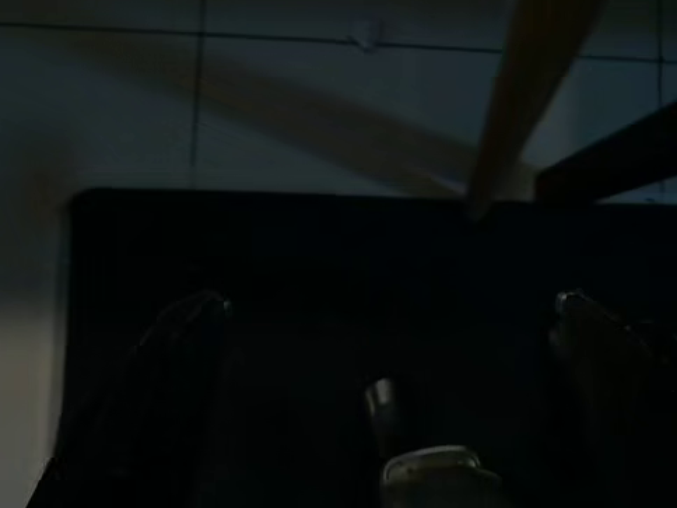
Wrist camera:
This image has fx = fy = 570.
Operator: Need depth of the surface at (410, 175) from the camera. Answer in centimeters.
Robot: The camera is 69.4cm from the surface at (410, 175).
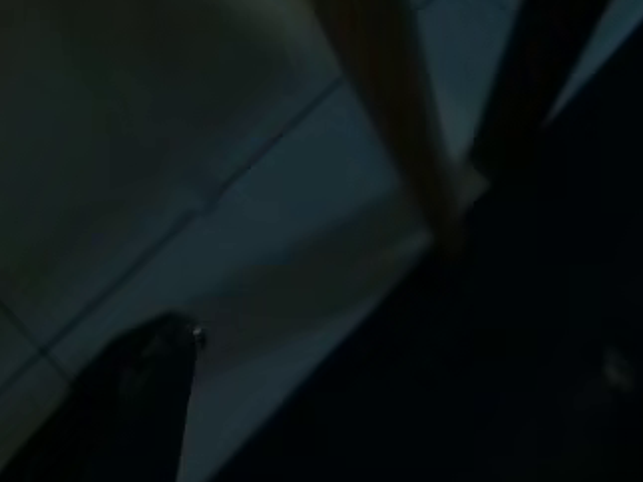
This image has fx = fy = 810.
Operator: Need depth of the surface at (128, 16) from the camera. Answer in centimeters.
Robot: The camera is 84.2cm from the surface at (128, 16).
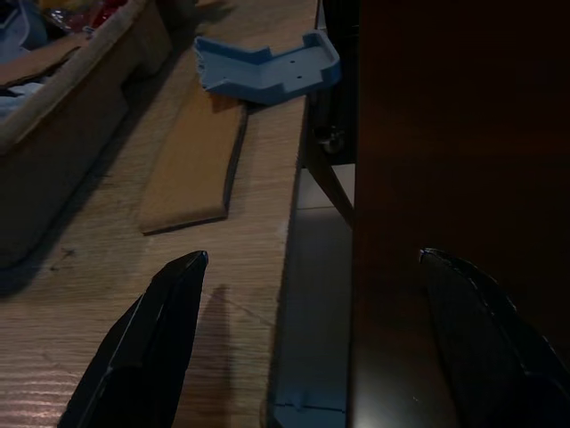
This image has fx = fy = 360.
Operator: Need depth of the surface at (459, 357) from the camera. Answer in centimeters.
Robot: The camera is 8.6cm from the surface at (459, 357).
